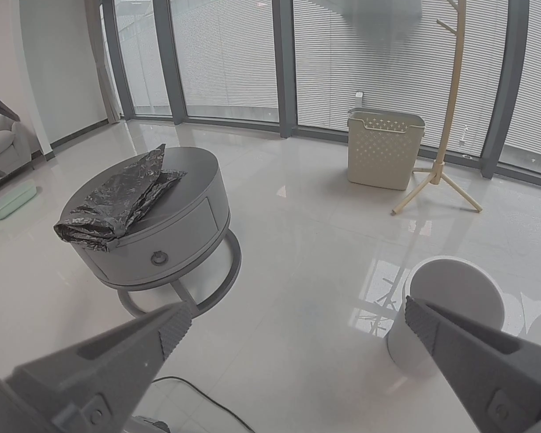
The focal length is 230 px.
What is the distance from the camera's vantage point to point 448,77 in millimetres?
973

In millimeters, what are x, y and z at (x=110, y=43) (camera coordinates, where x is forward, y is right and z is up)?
(2429, -2443, 2437)

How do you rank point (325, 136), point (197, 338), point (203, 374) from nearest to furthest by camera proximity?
point (203, 374)
point (197, 338)
point (325, 136)

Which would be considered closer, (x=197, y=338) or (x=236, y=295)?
(x=197, y=338)

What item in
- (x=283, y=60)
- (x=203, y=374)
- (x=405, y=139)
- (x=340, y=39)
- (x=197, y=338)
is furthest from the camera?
(x=283, y=60)

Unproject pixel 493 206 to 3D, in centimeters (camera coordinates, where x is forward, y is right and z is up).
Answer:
(83.9, 111.7, 1.9)

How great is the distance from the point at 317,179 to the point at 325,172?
9.1cm

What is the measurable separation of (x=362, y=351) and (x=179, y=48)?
284.4cm

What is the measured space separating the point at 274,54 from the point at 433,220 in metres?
1.453

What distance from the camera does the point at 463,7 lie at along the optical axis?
429mm

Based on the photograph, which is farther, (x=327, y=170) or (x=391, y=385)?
(x=327, y=170)

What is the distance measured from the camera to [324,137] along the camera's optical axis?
5.342 ft

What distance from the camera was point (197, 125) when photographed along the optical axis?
7.685 feet

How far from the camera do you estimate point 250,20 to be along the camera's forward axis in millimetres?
1437

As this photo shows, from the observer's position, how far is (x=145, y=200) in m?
0.499

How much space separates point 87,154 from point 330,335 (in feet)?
9.218

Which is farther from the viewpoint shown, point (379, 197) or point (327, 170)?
point (327, 170)

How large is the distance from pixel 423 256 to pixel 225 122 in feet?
6.626

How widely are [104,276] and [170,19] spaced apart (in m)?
2.622

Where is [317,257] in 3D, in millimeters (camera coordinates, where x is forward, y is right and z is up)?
(798, 163, -145)

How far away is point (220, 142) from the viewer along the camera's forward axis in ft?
5.933

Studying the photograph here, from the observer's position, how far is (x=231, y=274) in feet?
2.520

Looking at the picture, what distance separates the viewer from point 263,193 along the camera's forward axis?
3.784 feet
